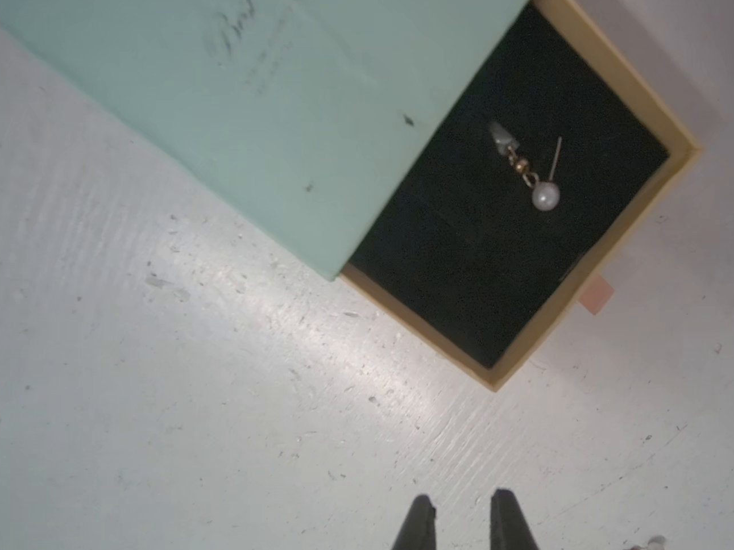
Input: If I'm looking through this camera, how far away is pixel <654, 361>? Answer in a sentence.
Output: The distance between the lens and pixel <654, 361> is 0.131 meters.
Input: depth check: pixel <193, 128> vs pixel <293, 541>, which is farther
Answer in a sentence.
Output: Of the pair pixel <193, 128> and pixel <293, 541>, the one farther out is pixel <293, 541>.
Input: Answer this for the image: pixel <471, 74> closer to the camera than pixel <699, 448>?
Output: Yes
Input: What's the range from the camera to pixel <272, 404>? Answer in a sentence.
Output: The scene depth at pixel <272, 404> is 0.147 meters.
